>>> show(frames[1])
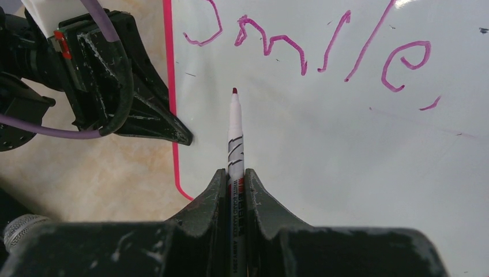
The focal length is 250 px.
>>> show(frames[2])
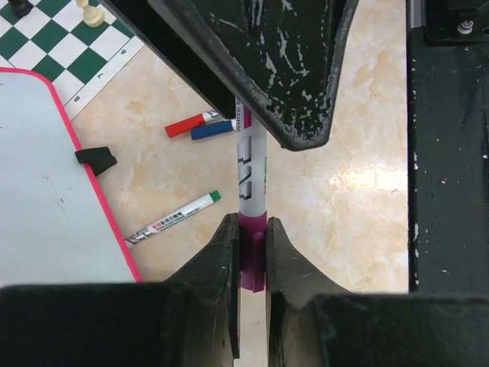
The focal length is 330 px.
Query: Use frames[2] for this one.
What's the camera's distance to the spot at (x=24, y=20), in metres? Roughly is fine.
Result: 0.42 meters
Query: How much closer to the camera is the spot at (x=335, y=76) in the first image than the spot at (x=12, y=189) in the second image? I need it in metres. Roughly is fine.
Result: 0.10 meters
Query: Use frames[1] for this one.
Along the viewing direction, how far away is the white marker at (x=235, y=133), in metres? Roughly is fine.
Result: 0.15 meters
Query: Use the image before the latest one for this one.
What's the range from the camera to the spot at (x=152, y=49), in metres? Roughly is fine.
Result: 0.38 meters
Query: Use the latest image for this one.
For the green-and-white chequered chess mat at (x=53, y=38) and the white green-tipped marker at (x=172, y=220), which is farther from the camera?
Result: the green-and-white chequered chess mat
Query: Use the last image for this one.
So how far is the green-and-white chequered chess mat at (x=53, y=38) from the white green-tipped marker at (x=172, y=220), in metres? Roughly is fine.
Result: 0.28 meters
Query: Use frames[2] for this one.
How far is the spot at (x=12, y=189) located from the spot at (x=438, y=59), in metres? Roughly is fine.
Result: 0.40 meters
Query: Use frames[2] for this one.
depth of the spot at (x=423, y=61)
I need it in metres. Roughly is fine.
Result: 0.32 meters
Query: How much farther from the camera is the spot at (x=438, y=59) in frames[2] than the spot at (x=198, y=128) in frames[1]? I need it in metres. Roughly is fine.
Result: 0.08 meters
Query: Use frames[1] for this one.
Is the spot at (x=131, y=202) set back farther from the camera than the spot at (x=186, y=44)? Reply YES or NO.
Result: YES
